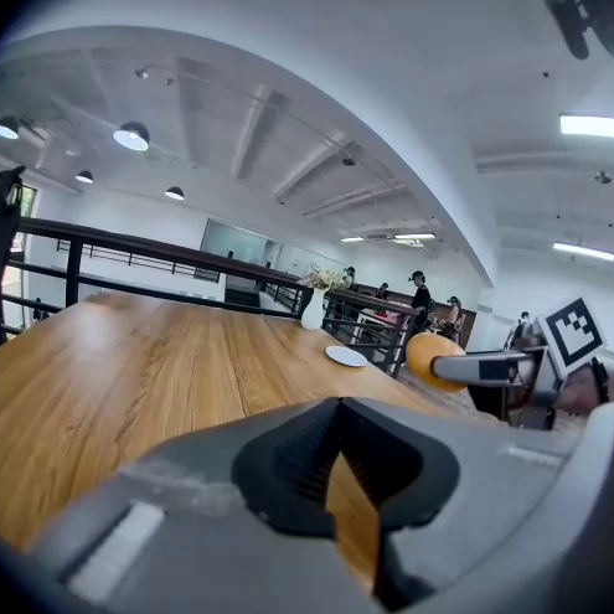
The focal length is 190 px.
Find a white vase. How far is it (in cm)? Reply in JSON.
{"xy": [313, 314], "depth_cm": 87.8}
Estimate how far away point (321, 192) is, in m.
4.774
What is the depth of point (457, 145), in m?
1.762
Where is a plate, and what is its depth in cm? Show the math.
Location: (344, 356)
Endpoints: (326, 348), (365, 364)
Span in pixels = √((365 - 326)² + (364 - 348)²) = 42 px
Physical span ≈ 15.1 cm
Distance = focal length · physical span / span in pixels = 190 · 15.1 / 42 = 68.3 cm
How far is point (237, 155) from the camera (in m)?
3.672
